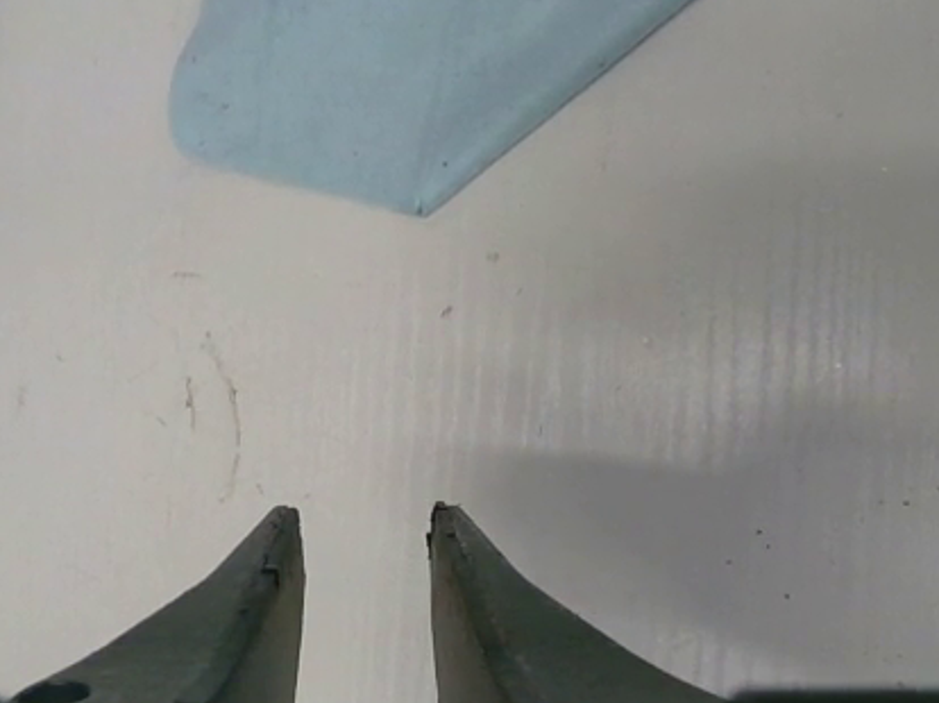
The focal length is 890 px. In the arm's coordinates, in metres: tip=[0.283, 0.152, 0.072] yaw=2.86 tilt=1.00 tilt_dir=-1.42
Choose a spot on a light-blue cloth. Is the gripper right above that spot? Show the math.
Light-blue cloth: pixel (368, 57)
Spot straight below the gripper: (514, 497)
Error right in the image ≈ -0.036 m
Error up in the image ≈ 0.105 m
Image right, in the arm's axes = (cos(yaw), sin(yaw)) = (cos(2.86), sin(2.86)) = (-0.961, 0.278)
Image up, in the arm's axes = (-sin(yaw), cos(yaw)) = (-0.278, -0.961)
Move = error right * image right + error up * image up = -0.036 * (-0.961, 0.278) + 0.105 * (-0.278, -0.961) = (0.005, -0.111) m
Target = tip + move = (0.283, 0.152) + (0.005, -0.111) = (0.288, 0.041) m
Length of the move = sqrt(0.005^2 + (-0.111)^2) = 0.111 m
Lined up (within 0.02 m)? 0.111 >= 0.02, so no
